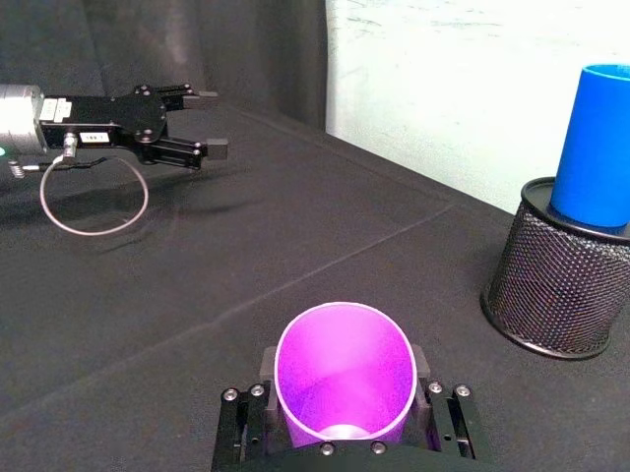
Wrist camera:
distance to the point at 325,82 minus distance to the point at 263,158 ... 402 millimetres.
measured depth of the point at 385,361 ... 161 millimetres.
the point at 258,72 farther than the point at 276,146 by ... 248 millimetres.
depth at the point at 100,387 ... 236 millimetres.
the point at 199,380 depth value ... 243 millimetres.
